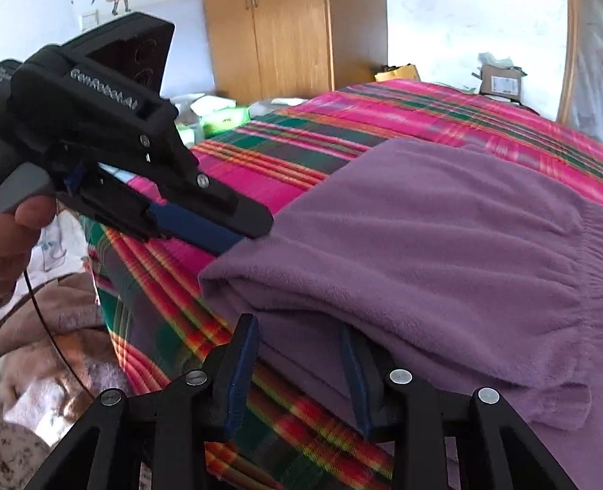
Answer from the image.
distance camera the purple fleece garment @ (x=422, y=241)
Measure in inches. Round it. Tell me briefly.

The estimated depth of the purple fleece garment @ (x=422, y=241) from the camera is 5 inches.

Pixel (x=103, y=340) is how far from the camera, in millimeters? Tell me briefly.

The depth of pixel (x=103, y=340) is 439 millimeters.

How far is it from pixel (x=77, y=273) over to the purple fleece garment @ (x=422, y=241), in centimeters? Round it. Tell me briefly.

Between pixel (x=77, y=273) and the purple fleece garment @ (x=422, y=241), the distance is 76 centimeters.

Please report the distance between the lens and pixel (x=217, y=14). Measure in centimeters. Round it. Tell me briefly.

Pixel (x=217, y=14) sits 115 centimeters from the camera.

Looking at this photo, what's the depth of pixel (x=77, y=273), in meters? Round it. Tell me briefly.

Seen from the camera, pixel (x=77, y=273) lies at a depth of 0.57 meters.

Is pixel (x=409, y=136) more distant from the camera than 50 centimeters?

no

